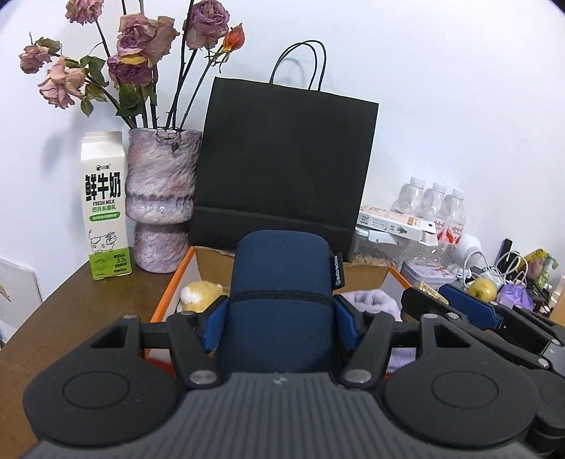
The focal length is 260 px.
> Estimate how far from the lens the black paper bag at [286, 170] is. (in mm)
376 mm
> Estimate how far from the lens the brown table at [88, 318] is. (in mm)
272 mm
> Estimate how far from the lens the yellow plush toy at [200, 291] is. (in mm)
276 mm
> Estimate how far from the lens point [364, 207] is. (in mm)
484 mm
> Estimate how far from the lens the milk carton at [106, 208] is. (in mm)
333 mm
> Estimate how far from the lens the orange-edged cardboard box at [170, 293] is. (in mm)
258 mm
